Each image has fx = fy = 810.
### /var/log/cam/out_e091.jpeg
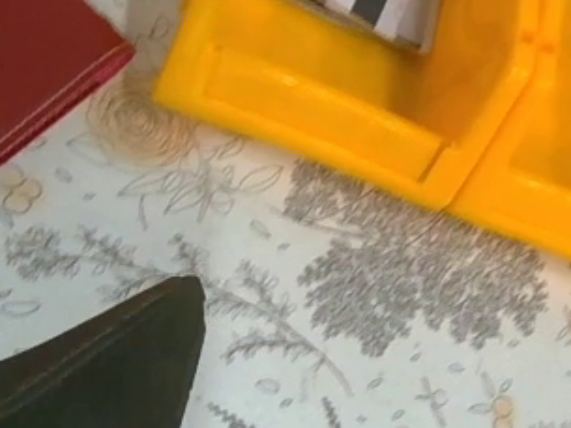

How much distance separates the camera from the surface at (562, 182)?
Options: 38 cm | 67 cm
38 cm
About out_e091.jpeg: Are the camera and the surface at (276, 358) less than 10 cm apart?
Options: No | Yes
No
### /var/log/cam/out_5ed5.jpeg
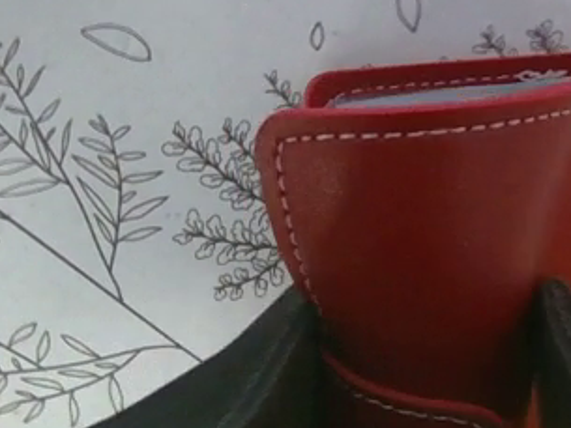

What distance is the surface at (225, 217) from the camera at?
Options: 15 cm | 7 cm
15 cm
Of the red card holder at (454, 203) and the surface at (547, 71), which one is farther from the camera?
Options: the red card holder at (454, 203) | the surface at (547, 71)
the surface at (547, 71)
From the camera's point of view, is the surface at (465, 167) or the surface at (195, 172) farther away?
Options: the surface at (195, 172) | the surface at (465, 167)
the surface at (195, 172)
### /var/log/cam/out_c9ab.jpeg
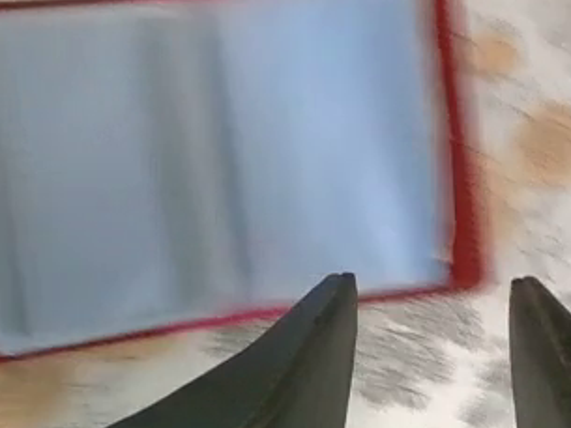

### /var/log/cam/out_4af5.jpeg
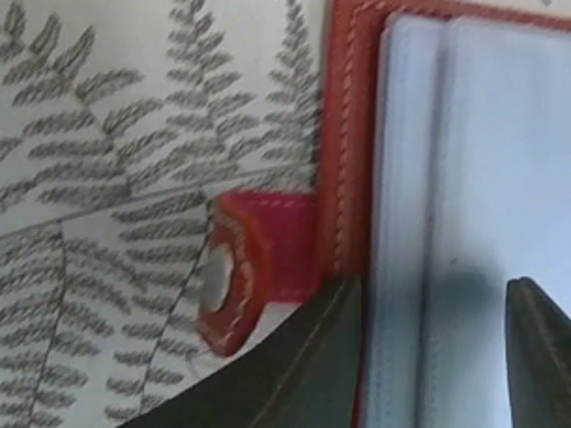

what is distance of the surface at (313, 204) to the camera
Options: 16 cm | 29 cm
16 cm
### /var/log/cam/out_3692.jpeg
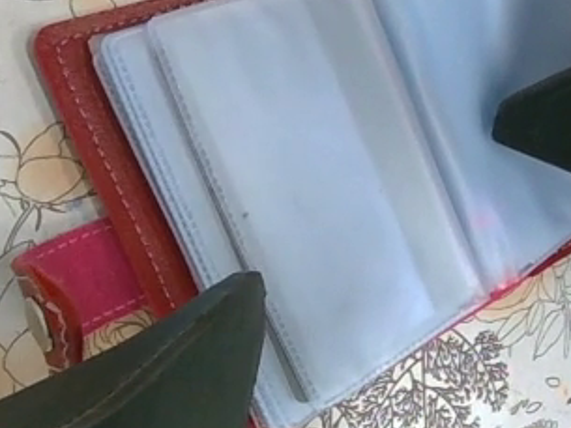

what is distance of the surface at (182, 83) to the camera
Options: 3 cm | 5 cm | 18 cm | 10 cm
18 cm
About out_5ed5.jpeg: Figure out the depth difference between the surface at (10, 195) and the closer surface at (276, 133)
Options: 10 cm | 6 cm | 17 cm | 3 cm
3 cm
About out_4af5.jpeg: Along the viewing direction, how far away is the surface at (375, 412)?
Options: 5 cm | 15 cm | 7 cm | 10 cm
15 cm
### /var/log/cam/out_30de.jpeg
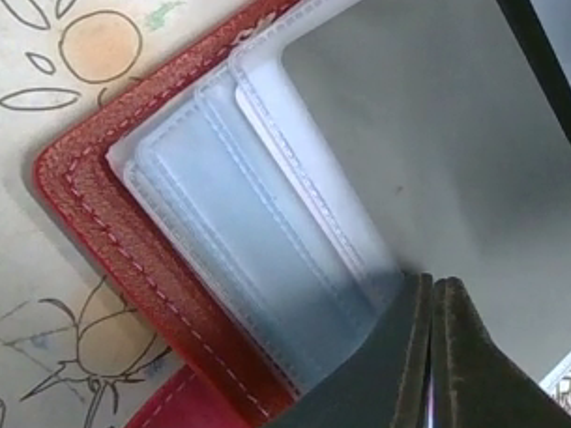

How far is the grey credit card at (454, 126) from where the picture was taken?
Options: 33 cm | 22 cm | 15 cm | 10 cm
15 cm
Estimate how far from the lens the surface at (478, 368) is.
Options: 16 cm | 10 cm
10 cm
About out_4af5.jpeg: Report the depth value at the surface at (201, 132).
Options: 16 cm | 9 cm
16 cm
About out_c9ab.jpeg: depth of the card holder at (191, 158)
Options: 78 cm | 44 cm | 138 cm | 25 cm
25 cm
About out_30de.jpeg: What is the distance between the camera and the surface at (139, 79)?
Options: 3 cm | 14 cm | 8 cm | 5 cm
14 cm
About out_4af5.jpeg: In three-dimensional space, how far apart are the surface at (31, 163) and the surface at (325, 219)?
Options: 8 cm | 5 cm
5 cm
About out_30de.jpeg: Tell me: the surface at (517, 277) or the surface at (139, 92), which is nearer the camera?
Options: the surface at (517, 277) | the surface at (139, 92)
the surface at (139, 92)
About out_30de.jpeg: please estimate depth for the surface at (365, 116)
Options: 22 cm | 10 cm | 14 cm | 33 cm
14 cm
